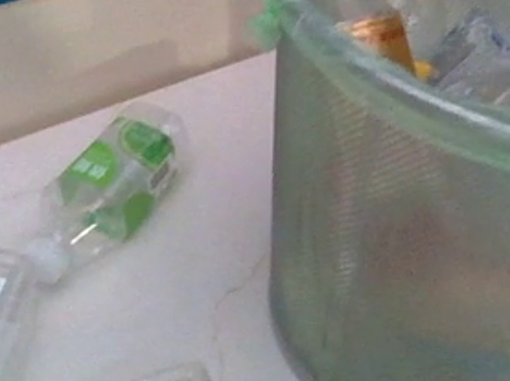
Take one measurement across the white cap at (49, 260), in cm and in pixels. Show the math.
Actual size ≈ 3.3 cm
Edge pixels: (39, 237), (59, 281)
Apparent size = √((59 − 39)² + (281 − 237)²) = 48 px
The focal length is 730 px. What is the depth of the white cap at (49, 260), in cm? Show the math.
Depth = focal length × actual size / apparent size = 730 × 3.3 / 48 = 50.2 cm
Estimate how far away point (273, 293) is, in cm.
48.6
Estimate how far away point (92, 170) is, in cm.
52.8
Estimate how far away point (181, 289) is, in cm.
52.5
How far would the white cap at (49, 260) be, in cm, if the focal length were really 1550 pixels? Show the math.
Depth = focal length × actual size / apparent size = 1550 × 3.3 / 48 = 106.6 cm
